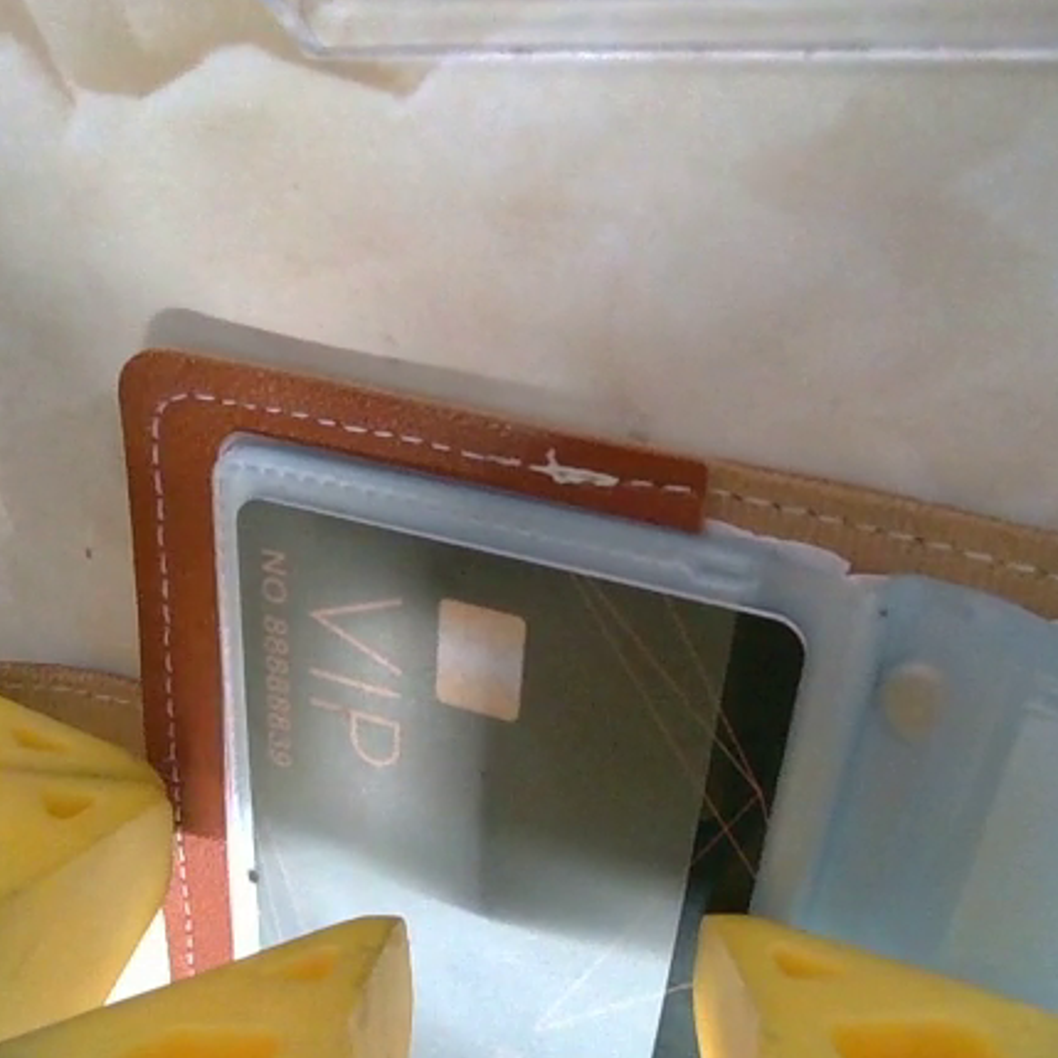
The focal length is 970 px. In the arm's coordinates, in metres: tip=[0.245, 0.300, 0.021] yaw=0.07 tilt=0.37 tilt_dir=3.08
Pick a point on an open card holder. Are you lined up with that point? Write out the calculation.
Open card holder: pixel (168, 659)
Going straight down, the gripper lands at: (574, 926)
Gap right in the image ≈ -0.047 m
Gap up in the image ≈ 0.021 m
Image right, in the arm's axes = (cos(yaw), sin(yaw)) = (cos(0.07), sin(0.07)) = (0.998, 0.070)
Image up, in the arm's axes = (-sin(yaw), cos(yaw)) = (-0.070, 0.998)
Move = gap right × image right + gap up × image up = -0.047 × (0.998, 0.070) + 0.021 × (-0.070, 0.998) = (-0.048, 0.018) m
Goal = tip + move = (0.245, 0.300) + (-0.048, 0.018) = (0.197, 0.318) m
Distance to move = √((-0.048)² + 0.018²) = 0.051 m
Lined up (within 0.02 m)? 0.051 ≥ 0.02, so no
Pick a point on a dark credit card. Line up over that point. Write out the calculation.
Dark credit card: pixel (501, 733)
Going straight down, the gripper lands at: (574, 926)
Gap right in the image ≈ -0.008 m
Gap up in the image ≈ 0.021 m
Image right, in the arm's axes = (cos(yaw), sin(yaw)) = (cos(0.07), sin(0.07)) = (0.998, 0.070)
Image up, in the arm's axes = (-sin(yaw), cos(yaw)) = (-0.070, 0.998)
Move = gap right × image right + gap up × image up = -0.008 × (0.998, 0.070) + 0.021 × (-0.070, 0.998) = (-0.009, 0.020) m
Goal = tip + move = (0.245, 0.300) + (-0.009, 0.020) = (0.236, 0.320) m
Distance to move = √((-0.009)² + 0.020²) = 0.022 m
Lined up to begin with (within 0.02 m)? 0.022 ≥ 0.02, so no
